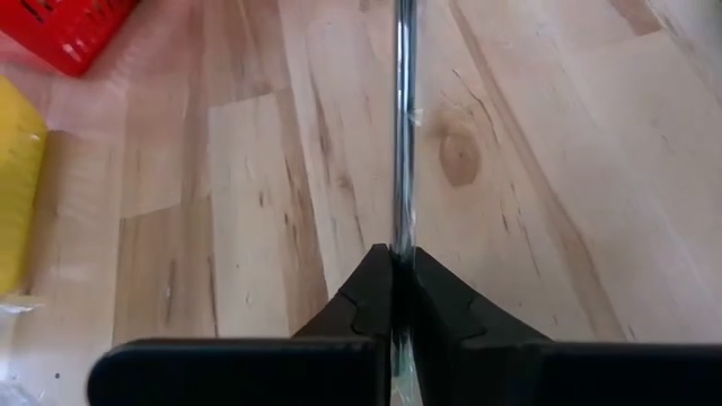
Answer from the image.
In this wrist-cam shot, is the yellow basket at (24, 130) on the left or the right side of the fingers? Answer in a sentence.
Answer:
It's left for the yellow basket at (24, 130).
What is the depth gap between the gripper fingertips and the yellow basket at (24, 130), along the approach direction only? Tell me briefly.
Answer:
2.8 in forward.
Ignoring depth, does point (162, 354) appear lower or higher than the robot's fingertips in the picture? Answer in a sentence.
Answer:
Point (162, 354) is lower in the picture.
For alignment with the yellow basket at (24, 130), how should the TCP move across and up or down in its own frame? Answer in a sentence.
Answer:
Shift 6.6 in left and 1.2 in up.
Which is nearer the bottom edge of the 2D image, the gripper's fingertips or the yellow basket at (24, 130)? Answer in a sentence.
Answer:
The gripper's fingertips are nearer the bottom of the 2D image than the yellow basket at (24, 130).
